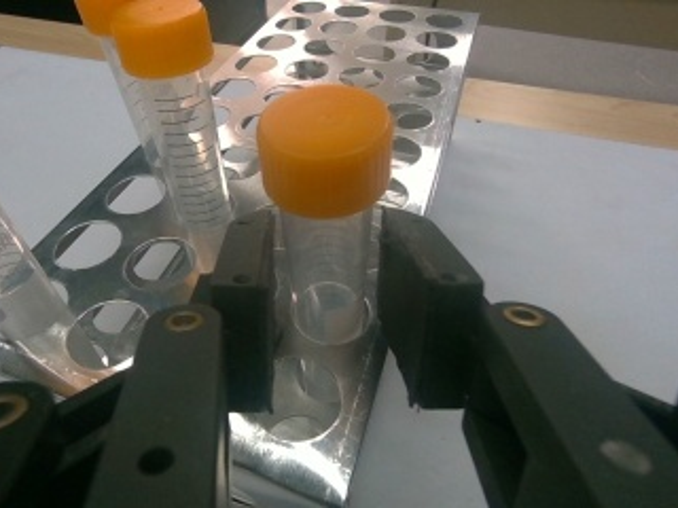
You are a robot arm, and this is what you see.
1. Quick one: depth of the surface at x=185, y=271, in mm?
118 mm.
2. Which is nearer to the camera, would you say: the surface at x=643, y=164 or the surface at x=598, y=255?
The surface at x=598, y=255.
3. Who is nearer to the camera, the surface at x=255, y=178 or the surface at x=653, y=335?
The surface at x=255, y=178.
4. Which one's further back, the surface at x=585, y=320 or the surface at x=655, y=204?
The surface at x=655, y=204.
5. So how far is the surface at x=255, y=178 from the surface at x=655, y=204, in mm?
231 mm.
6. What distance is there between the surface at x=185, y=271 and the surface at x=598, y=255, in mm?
205 mm.
